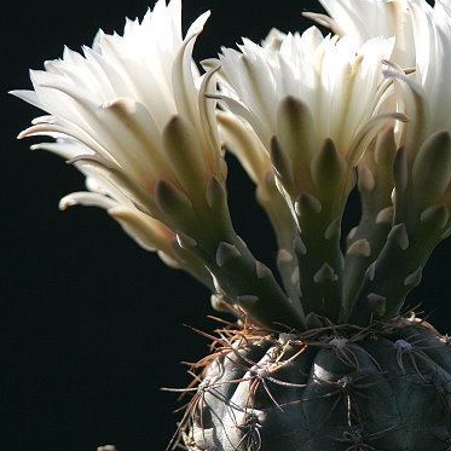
Question: The cactus body near (335, 393) and the white flower near (134, 127): distance? Answer in a sentence.
Answer: It comes to 6.4 cm.

Question: I'm curious how wide the white flower near (134, 127) is. Tell me briefly.
Answer: 4.6 cm wide.

Question: How far away from the viewer does the cactus body near (335, 393) sit? Tell me briefly.
Answer: 27.7 cm from the camera.

